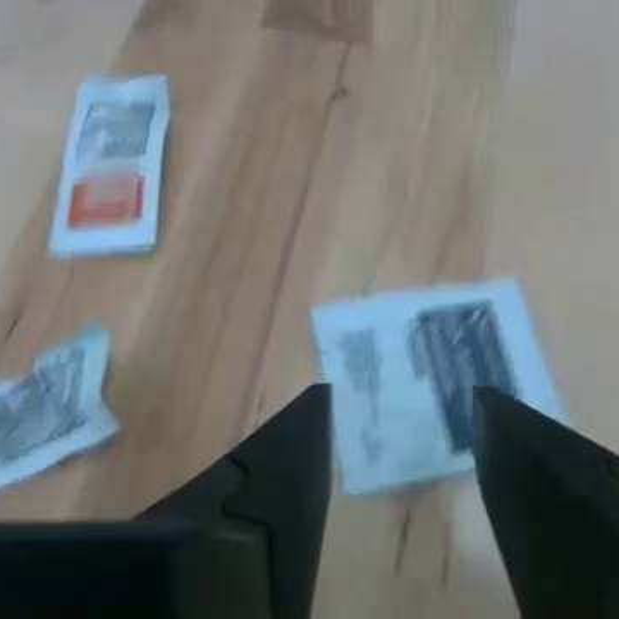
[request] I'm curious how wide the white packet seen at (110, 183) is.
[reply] about 1.2 inches
